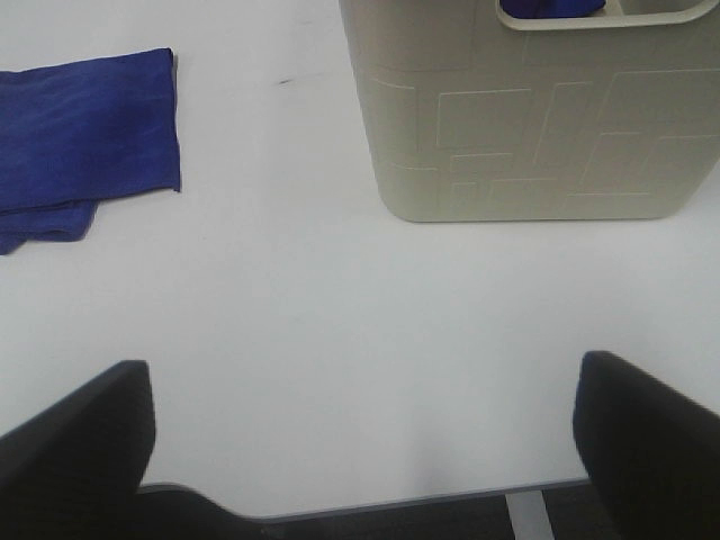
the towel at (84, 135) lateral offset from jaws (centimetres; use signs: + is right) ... -21.9
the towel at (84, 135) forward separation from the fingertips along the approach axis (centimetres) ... 37.3
